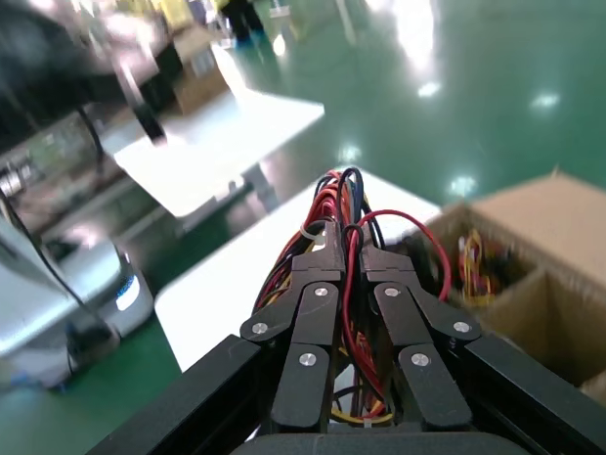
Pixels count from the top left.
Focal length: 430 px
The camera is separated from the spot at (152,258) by 231.7 centimetres.
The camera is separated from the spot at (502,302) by 36.1 centimetres.
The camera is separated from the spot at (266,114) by 155.2 centimetres.
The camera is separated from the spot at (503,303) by 36.1 centimetres.
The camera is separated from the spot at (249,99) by 175.1 centimetres.
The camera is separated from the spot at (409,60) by 298.4 centimetres.
